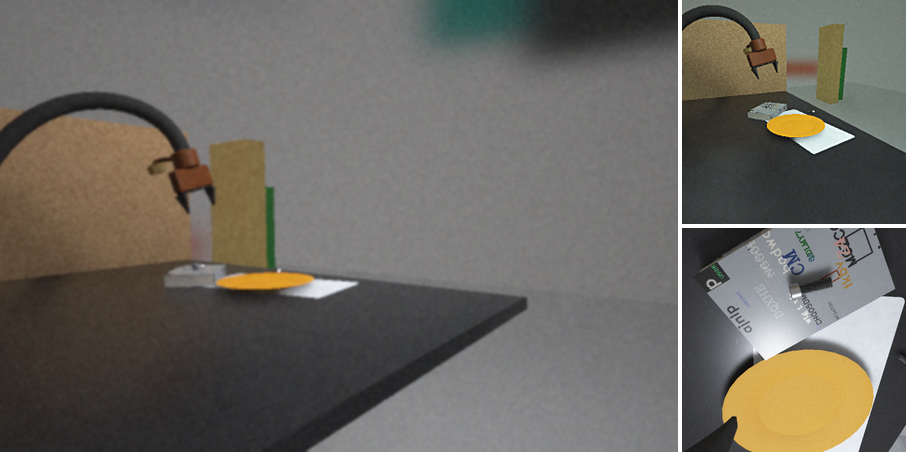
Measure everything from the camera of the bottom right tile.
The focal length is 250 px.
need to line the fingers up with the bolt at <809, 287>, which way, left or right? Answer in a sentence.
The bolt at <809, 287> lies to the gripper's left.

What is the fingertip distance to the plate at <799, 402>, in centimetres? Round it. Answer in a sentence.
The gap from the gripper tips to the plate at <799, 402> is around 26 cm.

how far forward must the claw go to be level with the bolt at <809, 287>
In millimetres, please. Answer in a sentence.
In the pointing direction, the distance still to close between the jaws and the bolt at <809, 287> is 141 mm.

